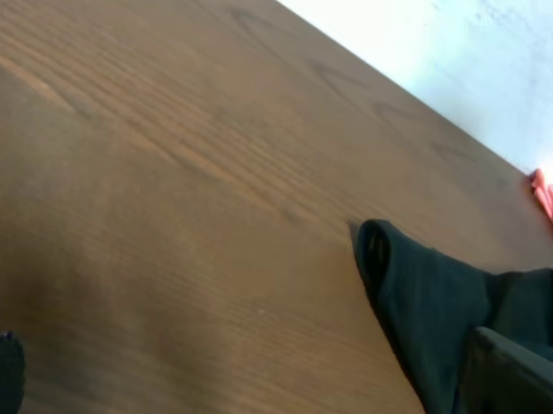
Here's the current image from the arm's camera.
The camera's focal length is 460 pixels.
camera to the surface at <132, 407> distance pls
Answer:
Around 206 mm.
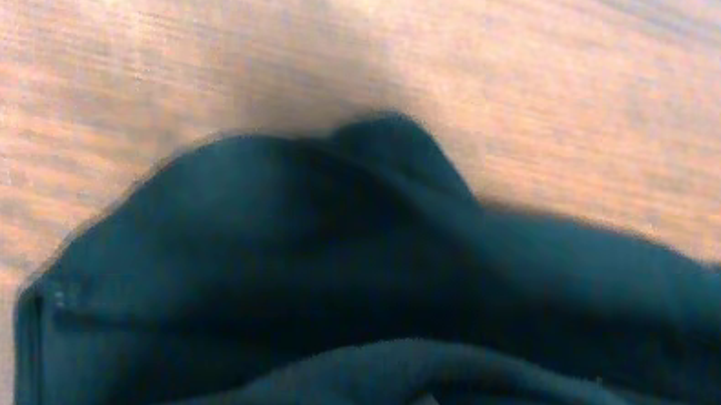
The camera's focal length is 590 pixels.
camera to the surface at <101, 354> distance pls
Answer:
Around 201 mm.
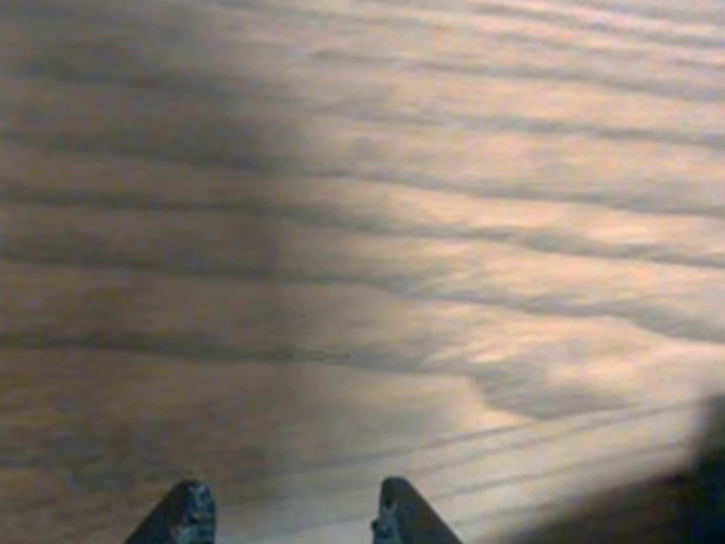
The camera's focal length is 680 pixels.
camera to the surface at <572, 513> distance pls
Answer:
Around 145 mm.
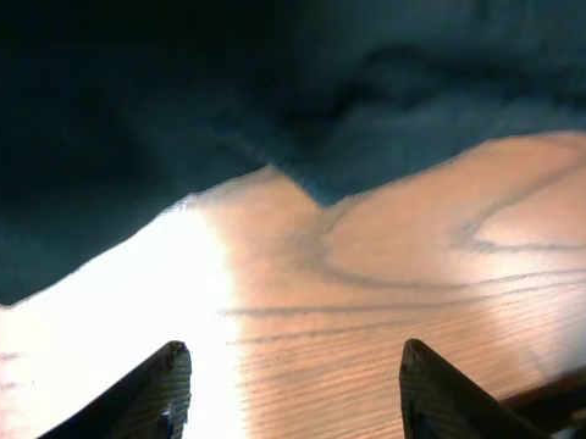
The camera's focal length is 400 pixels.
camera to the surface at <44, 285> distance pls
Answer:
Around 139 mm.
